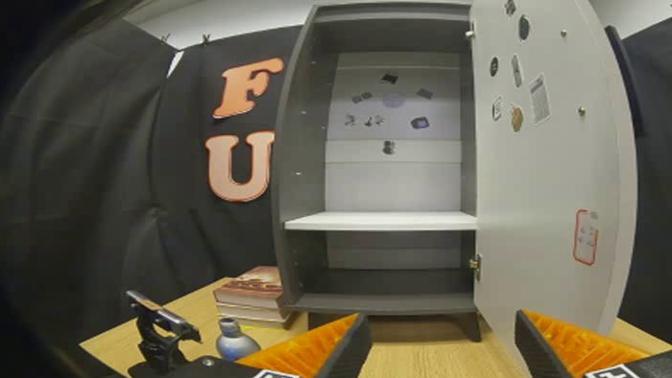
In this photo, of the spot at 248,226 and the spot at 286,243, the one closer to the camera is the spot at 286,243.
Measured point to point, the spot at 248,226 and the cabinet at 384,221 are 24.6 cm apart.
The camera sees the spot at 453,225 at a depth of 17.2 cm.
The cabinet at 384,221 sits 20.2 cm from the camera.
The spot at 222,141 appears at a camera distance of 39.7 cm.
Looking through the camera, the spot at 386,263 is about 29.7 cm away.
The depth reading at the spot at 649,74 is 19.6 cm.
